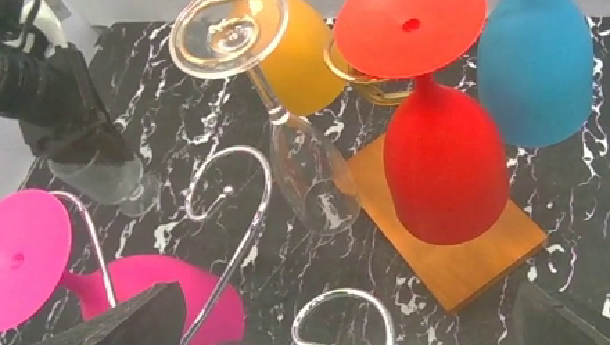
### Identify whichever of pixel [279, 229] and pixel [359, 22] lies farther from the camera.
pixel [279, 229]

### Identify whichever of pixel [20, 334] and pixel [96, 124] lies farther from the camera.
pixel [20, 334]

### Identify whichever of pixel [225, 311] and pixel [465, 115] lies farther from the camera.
pixel [225, 311]

